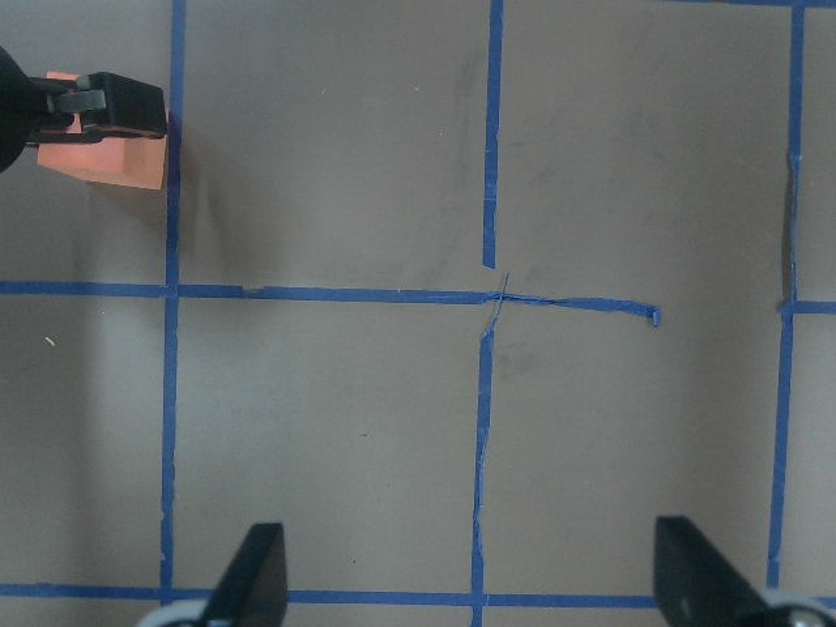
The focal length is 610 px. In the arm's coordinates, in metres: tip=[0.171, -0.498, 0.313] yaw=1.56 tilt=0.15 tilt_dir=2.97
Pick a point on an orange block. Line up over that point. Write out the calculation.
Orange block: at (118, 162)
Going straight down, the gripper lands at: (429, 400)
Gap right in the image ≈ -0.207 m
Gap up in the image ≈ 0.173 m
Image right, in the arm's axes = (cos(yaw), sin(yaw)) = (cos(1.56), sin(1.56)) = (0.011, 1.000)
Image up, in the arm's axes = (-sin(yaw), cos(yaw)) = (-1.000, 0.011)
Move = gap right * image right + gap up * image up = -0.207 * (0.011, 1.000) + 0.173 * (-1.000, 0.011) = (-0.175, -0.205) m
Goal = tip + move = (0.171, -0.498) + (-0.175, -0.205) = (-0.004, -0.703) m
Distance to move = sqrt((-0.175)^2 + (-0.205)^2) = 0.270 m
Lined up before the move (within 0.02 m)? 0.270 >= 0.02, so no
